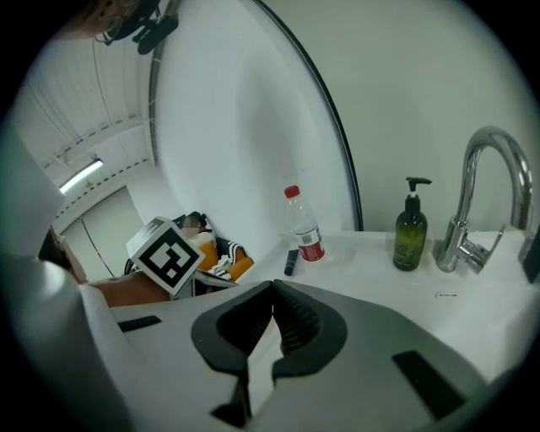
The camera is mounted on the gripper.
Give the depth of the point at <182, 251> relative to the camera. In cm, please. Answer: about 13.1cm
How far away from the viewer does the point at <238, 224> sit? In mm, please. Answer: about 845mm
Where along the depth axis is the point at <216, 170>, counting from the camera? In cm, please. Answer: about 68.9cm
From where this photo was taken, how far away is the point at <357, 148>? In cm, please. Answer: about 34.8cm
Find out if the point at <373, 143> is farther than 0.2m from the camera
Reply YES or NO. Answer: YES
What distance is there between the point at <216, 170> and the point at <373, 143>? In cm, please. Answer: about 75.0cm
